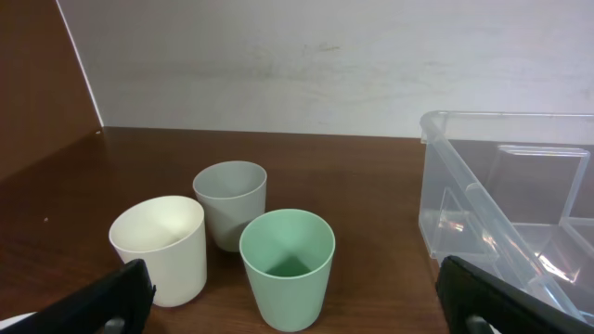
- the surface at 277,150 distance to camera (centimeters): 56.9
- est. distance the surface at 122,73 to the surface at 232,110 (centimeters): 24.9
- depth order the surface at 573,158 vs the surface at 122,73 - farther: surface at 122,73
